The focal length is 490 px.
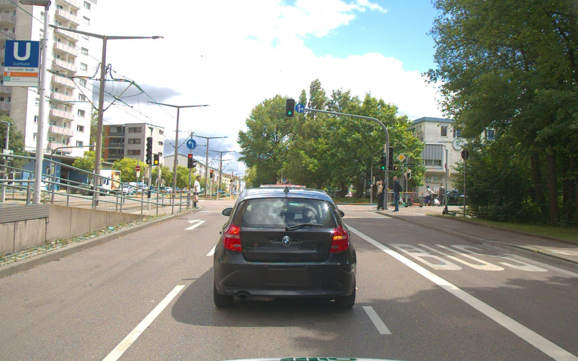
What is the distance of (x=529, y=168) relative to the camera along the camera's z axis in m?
20.8

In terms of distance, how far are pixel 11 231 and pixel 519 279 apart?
8.76 meters

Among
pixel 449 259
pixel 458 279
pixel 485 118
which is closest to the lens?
pixel 458 279

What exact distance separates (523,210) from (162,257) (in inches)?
614

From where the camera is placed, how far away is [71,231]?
11.2m

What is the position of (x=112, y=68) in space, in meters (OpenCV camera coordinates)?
(-10.73, -6.14, 28.74)

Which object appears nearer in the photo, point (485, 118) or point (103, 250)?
point (103, 250)

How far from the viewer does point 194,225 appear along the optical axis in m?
17.2

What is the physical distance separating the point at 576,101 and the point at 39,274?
13.2 m

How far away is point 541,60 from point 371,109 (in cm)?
4476

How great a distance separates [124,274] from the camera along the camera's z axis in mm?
7876

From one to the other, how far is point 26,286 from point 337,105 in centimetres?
6677

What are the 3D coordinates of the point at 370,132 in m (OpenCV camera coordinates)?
(10.68, -6.02, 67.77)

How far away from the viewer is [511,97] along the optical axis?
46.9ft

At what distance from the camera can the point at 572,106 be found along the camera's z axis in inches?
510

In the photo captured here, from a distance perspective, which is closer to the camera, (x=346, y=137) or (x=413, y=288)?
(x=413, y=288)

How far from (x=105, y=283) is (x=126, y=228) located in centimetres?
741

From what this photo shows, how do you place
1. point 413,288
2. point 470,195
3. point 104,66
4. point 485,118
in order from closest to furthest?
point 413,288
point 485,118
point 470,195
point 104,66

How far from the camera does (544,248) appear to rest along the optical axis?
10983 millimetres

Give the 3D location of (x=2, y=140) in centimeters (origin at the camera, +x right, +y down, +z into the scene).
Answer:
(-3583, -442, 5990)

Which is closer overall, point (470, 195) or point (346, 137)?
point (470, 195)

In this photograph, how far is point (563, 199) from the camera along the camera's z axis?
21.0 meters

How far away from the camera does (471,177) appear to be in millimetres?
21752
